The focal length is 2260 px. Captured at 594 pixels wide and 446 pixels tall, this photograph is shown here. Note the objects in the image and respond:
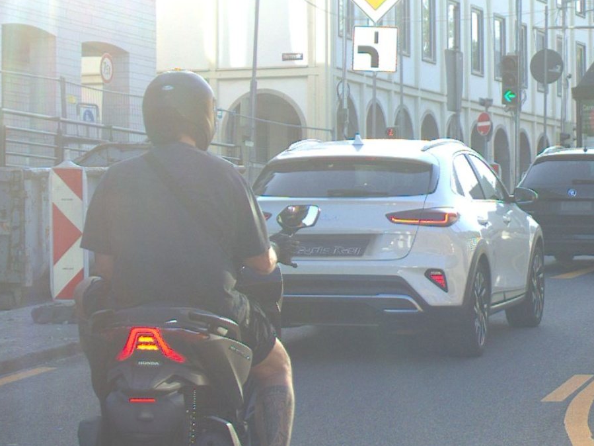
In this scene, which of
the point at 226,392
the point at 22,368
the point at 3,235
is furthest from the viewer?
the point at 3,235

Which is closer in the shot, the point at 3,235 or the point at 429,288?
the point at 429,288

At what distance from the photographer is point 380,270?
14.7 meters

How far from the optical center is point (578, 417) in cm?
1210

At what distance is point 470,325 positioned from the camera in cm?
1480

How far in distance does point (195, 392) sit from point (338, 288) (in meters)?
7.40

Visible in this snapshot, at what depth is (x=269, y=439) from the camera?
8.39 meters

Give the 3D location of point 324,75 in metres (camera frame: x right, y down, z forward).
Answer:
(0.72, -3.86, 59.47)

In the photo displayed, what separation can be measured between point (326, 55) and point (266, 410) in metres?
51.7

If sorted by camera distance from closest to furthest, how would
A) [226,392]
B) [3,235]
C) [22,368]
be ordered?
[226,392] → [22,368] → [3,235]

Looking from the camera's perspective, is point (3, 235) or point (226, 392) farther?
point (3, 235)

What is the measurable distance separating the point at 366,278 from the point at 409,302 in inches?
12.6

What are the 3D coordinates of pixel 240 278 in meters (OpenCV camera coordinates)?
(-0.20, 0.19, 7.87)

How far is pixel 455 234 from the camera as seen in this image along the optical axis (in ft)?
48.4

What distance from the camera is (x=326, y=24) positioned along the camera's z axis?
59486 millimetres

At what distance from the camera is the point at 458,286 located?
14735 millimetres

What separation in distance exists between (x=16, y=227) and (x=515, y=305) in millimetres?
6248

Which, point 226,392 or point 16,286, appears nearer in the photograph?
point 226,392

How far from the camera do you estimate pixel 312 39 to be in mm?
59569

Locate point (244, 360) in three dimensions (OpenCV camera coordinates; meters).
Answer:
(-0.17, 0.45, 7.52)

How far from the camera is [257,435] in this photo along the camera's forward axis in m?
8.15

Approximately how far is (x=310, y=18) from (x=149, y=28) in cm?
1353

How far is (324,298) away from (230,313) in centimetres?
705
